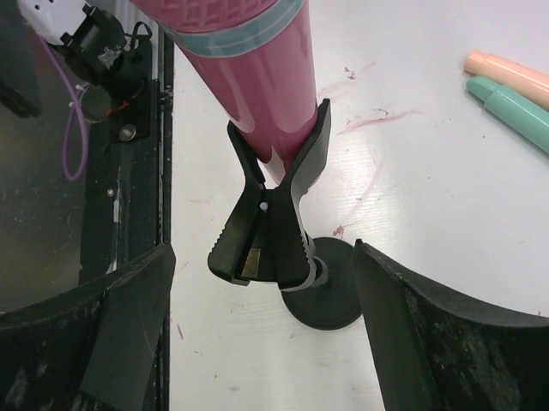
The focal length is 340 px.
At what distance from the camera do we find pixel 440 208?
1.333 feet

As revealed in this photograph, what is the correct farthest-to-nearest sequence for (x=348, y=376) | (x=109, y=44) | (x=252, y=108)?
1. (x=109, y=44)
2. (x=348, y=376)
3. (x=252, y=108)

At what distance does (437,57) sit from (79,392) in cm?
53.5

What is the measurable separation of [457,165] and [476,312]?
0.40 m

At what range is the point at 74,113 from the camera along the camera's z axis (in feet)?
1.91

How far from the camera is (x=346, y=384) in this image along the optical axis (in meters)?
0.38

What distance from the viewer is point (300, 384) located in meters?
0.39

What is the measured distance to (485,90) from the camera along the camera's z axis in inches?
16.24

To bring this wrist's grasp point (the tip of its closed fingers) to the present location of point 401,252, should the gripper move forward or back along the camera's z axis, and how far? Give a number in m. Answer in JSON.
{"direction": "forward", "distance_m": 0.253}

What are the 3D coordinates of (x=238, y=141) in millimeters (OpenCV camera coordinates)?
(-16, -27, 140)

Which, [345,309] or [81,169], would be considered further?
[81,169]

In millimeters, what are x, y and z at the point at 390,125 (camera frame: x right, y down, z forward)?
(153, -110, 451)

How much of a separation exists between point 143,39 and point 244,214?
590 millimetres

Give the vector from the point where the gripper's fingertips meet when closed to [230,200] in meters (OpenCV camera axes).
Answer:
(-0.059, -0.029, 0.323)

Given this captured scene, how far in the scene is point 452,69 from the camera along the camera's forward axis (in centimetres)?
45.4

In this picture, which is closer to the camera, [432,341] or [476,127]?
[432,341]

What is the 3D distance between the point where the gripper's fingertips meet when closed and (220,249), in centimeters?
2.5

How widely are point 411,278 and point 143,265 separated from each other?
88 millimetres

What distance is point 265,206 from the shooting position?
5.17 inches

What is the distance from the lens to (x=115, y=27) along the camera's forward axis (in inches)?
17.79

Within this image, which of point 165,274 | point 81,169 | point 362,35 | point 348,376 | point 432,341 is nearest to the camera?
point 432,341

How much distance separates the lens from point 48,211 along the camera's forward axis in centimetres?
53.6

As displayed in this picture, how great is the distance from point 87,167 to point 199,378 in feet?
1.22

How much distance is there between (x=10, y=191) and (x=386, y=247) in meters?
0.61

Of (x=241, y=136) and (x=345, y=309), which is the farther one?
(x=345, y=309)

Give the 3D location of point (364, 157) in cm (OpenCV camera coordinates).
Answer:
(11.7, -6.6, 44.6)

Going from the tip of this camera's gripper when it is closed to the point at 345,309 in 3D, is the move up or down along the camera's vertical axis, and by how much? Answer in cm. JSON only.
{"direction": "down", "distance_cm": 9.9}
